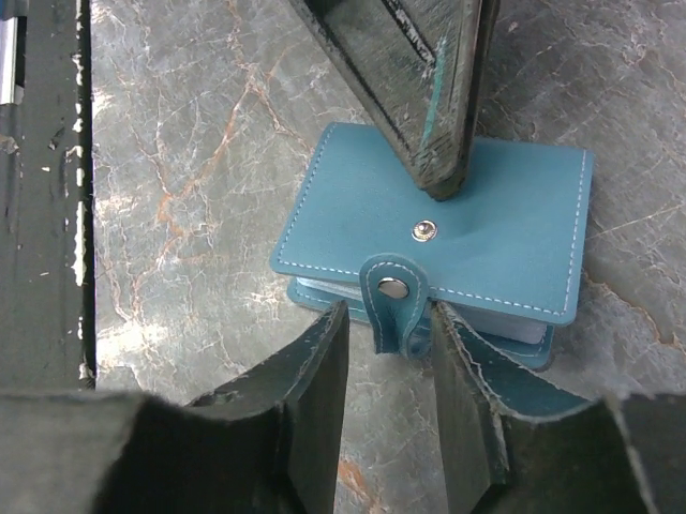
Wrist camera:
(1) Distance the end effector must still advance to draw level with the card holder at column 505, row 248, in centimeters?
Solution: 1.5 centimeters
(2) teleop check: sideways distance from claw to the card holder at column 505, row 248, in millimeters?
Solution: right 37 millimeters
